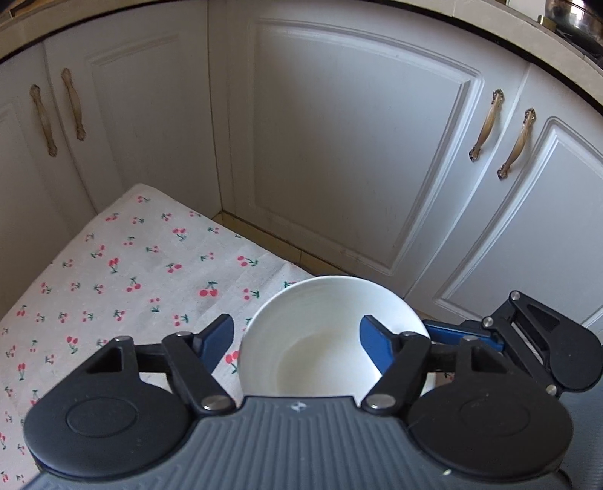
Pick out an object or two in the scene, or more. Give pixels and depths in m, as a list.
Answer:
- cherry-print cloth (112, 283): 0.219 m
- large white bowl (320, 354): 0.160 m

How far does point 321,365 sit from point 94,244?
25.6cm

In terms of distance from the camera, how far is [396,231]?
63.4cm

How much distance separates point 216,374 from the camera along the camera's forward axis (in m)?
0.18

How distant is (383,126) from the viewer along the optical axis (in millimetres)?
477

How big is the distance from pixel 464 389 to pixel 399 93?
49.4 cm

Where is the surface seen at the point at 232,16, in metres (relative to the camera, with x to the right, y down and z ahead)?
(-0.142, -0.509, 0.430)

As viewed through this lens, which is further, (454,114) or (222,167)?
(222,167)

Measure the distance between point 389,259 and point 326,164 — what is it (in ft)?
0.96

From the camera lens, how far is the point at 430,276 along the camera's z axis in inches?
25.52

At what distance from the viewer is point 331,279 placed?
0.551 feet

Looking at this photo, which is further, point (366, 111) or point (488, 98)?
point (366, 111)

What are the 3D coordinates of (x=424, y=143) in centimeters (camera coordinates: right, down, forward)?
(23.1, -20.4, 45.5)

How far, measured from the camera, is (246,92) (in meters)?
0.57

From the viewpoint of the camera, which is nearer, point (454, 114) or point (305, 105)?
point (454, 114)

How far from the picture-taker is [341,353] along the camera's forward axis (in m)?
0.16

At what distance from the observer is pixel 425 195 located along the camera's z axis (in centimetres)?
52.6

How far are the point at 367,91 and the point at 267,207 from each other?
1.511 feet
